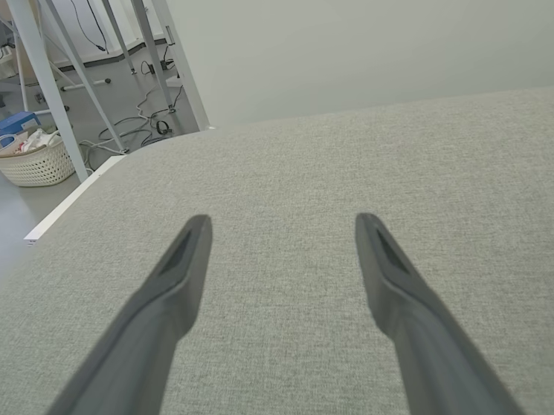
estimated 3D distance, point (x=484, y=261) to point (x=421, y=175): 3.8 in.
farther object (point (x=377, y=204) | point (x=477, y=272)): Point (x=377, y=204).
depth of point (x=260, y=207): 12.2 in.
